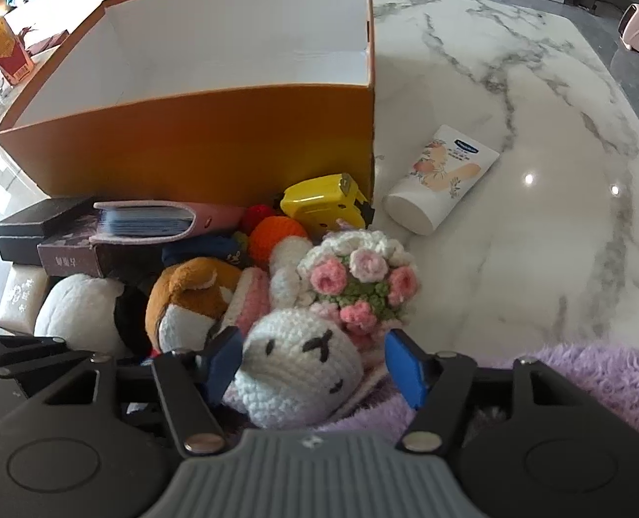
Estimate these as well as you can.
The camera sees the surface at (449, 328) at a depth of 22.9 cm.
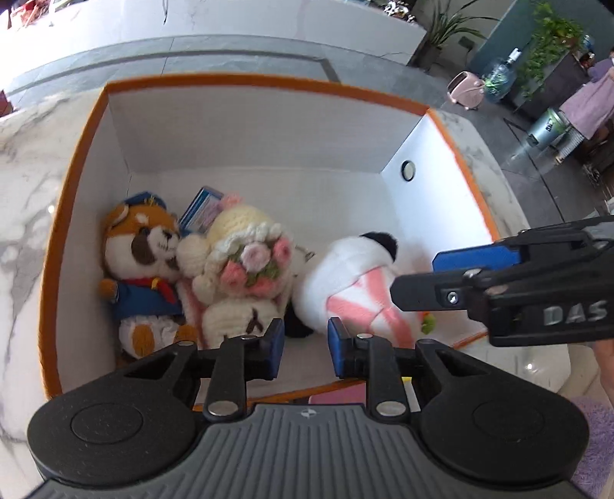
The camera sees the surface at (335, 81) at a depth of 114.3 cm.
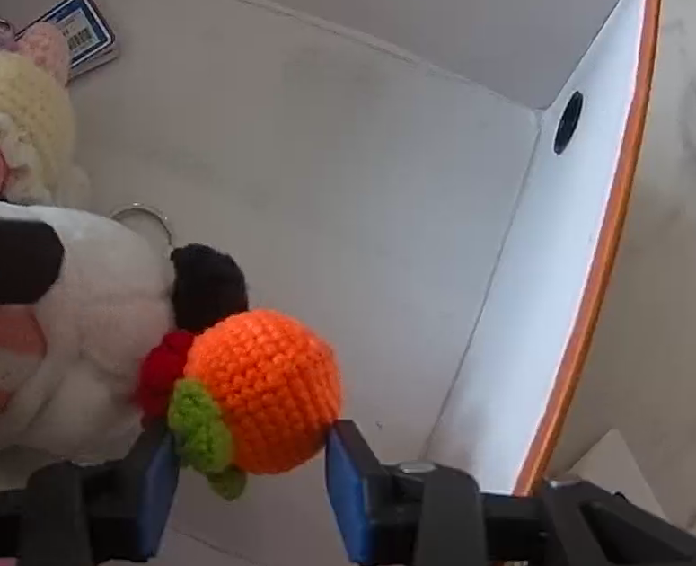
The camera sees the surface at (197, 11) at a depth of 27.5 cm.
